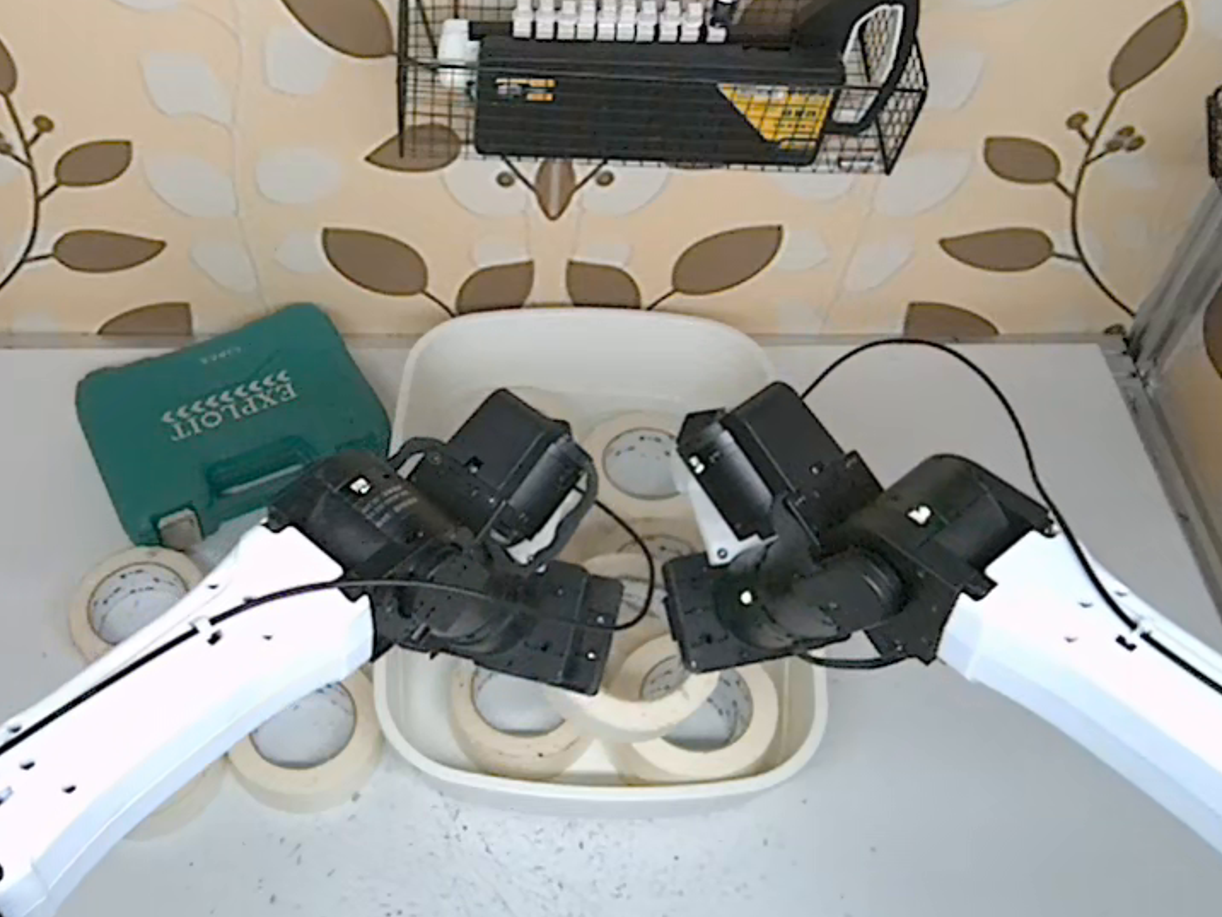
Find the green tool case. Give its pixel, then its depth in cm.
(162, 434), 110.6 cm
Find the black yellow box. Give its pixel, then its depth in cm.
(804, 69), 84.9 cm
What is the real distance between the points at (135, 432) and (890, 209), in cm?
71.4
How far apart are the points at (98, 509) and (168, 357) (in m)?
0.166
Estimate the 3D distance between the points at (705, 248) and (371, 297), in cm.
32.5
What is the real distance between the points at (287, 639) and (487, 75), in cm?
48.2
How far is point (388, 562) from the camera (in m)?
0.520
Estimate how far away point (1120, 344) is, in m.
1.259
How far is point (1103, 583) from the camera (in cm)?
51.5
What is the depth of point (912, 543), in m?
0.534
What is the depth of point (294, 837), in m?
0.920
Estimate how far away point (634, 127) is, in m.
0.879
